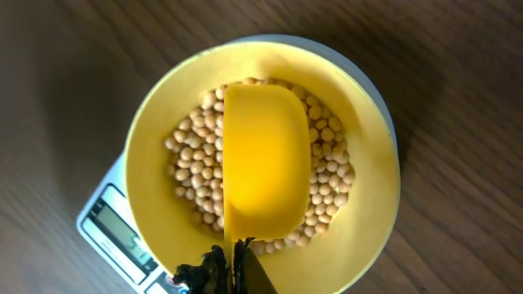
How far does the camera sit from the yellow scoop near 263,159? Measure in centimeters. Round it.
around 10 cm
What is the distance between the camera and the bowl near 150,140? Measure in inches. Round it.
around 6 in
